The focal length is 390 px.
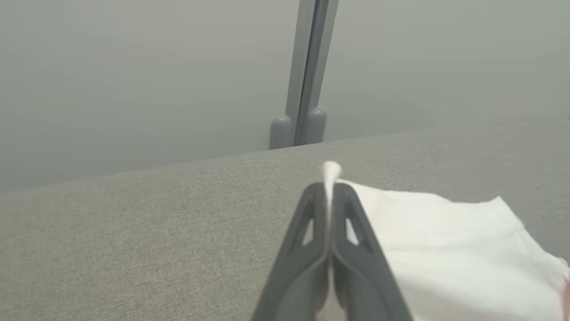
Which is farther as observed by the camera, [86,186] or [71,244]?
[86,186]

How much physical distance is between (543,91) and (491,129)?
634 millimetres

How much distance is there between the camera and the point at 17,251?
26.4 centimetres

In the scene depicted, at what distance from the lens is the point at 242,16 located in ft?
1.812

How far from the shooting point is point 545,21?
79.4 cm

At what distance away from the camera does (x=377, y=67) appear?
2.323ft

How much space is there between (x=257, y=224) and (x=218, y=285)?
5.9cm

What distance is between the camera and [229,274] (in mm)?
254

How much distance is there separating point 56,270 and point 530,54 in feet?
3.220

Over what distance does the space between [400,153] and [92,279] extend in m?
0.300

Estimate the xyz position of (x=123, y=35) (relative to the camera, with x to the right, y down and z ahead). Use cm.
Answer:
(-19.8, -15.5, 50.8)

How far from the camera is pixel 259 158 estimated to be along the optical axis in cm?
38.7

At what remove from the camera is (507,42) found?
788mm

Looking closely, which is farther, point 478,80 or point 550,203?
point 478,80

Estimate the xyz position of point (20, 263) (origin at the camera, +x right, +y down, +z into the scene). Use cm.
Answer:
(-16.3, 6.4, 25.5)

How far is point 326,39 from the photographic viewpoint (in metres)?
0.634

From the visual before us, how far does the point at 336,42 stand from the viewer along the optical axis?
64.8cm

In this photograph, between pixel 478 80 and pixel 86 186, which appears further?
pixel 478 80

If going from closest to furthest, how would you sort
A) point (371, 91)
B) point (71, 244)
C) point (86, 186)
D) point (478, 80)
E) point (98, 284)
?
point (98, 284)
point (71, 244)
point (86, 186)
point (371, 91)
point (478, 80)

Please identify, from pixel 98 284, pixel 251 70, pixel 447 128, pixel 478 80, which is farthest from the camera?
pixel 478 80

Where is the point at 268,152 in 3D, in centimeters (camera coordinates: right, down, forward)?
(-1.6, -0.8, 40.2)

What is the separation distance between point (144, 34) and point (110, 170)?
0.213m

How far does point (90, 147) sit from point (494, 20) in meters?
0.761
